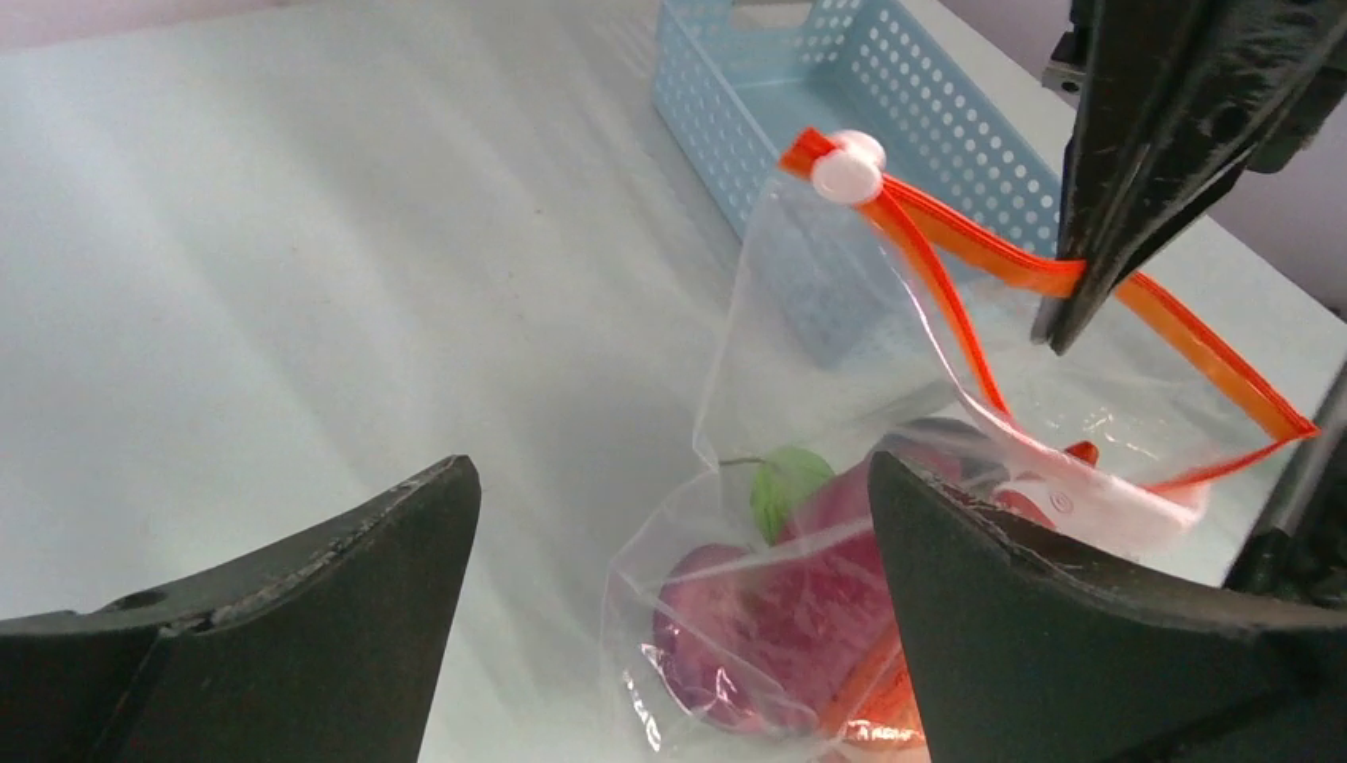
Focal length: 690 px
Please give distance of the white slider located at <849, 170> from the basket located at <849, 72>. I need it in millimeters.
496 millimeters.
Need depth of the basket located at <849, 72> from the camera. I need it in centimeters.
58.9 centimeters.
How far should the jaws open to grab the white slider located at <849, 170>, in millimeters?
15 millimeters.
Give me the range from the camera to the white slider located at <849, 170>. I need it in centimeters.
15.8 centimeters.
